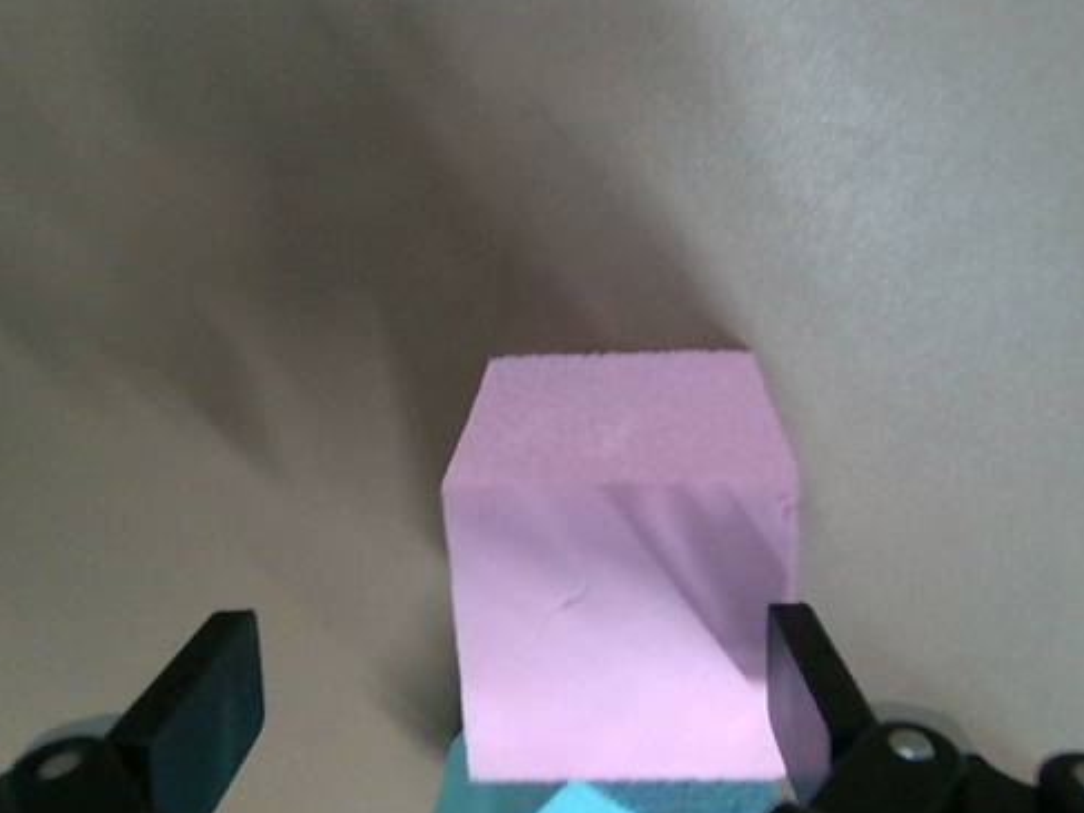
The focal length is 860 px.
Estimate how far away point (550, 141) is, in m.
0.184
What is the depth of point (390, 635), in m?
0.222
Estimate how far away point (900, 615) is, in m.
0.212
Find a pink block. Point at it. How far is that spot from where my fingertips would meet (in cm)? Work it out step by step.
Where the fingertips would meet: at (515, 618), depth ≈ 16.4 cm
Pink block: at (624, 488), depth ≈ 13.9 cm
Ahead = object depth - fingertip depth = 13.9 - 16.4 = -2.5 cm
Right of the fingertips ≈ 1.9 cm
Down from the fingertips ≈ -3.0 cm
Total distance = √(ahead² + right² + down²) = √((-2.5)² + 1.9² + (-3.0)²) = 4.3 cm
